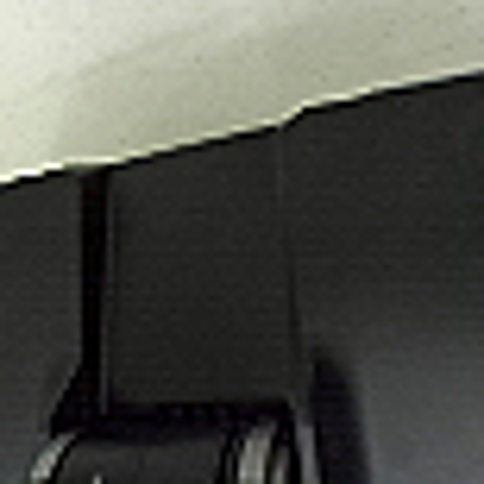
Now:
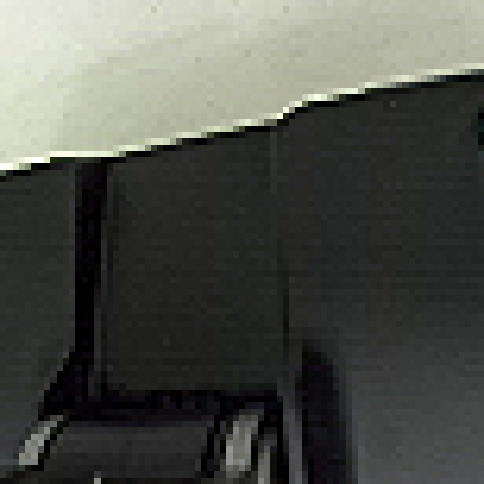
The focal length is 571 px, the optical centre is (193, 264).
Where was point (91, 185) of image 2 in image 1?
[93, 195]
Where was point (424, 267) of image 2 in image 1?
[436, 274]
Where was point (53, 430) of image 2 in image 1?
[65, 447]
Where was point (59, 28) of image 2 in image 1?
[56, 30]
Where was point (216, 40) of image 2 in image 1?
[216, 39]
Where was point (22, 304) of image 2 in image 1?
[27, 318]
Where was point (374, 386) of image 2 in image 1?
[388, 397]
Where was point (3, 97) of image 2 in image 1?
[1, 101]
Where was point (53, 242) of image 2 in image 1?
[56, 253]
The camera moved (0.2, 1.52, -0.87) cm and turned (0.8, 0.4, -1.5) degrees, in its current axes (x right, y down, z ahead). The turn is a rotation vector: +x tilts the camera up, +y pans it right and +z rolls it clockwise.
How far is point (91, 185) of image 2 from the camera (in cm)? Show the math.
Same point in image 1: (93, 195)
Lens distortion: small
With the camera's turn undone = (93, 195) rotated by (-0.8, -0.4, 1.5) degrees = (91, 200)
Disparity in y = 200 − 185 = 15 px
Pixels from centre = 200 − 264 = -64 px
Depth = (focal length × move down − pixels from centre × move ahead) / disparity = (571 × 1.52 − (-64) × (-0.87)) / 15 = (867.92 − 55.68) / 15 = 812.24 / 15 = 54.1 cm
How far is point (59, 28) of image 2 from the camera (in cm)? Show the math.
Same point in image 1: (56, 30)
Lens distortion: small
With the camera's turn undone = (56, 30) rotated by (-0.8, -0.4, 1.5) degrees = (59, 35)
Disparity in y = 35 − 28 = 7 px, too small to triangulate
Depth by eye ≈ 89.4 cm
